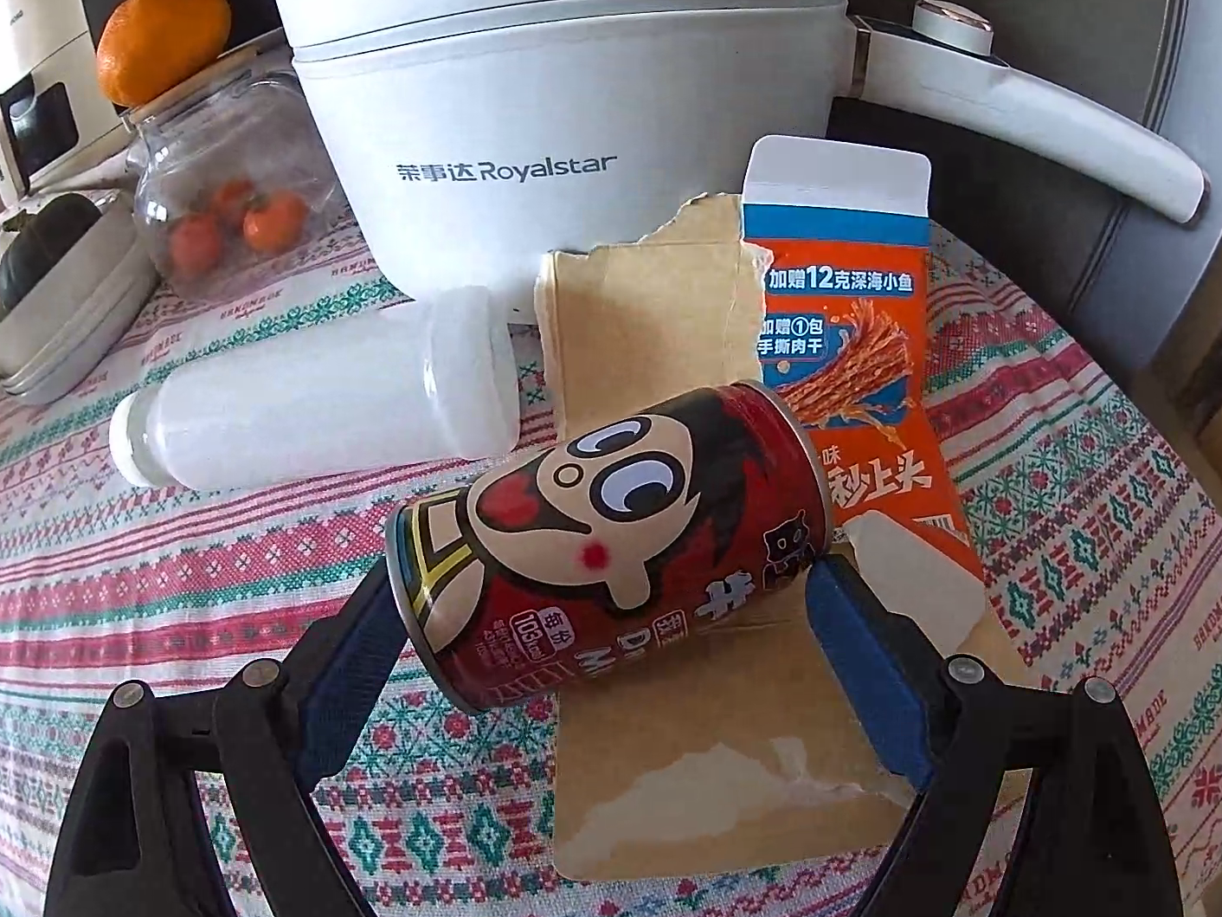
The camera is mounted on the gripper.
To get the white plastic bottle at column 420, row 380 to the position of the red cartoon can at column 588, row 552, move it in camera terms 1.8 in right, 1.3 in down and 1.6 in back.
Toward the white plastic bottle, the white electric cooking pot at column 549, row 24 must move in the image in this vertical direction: down.
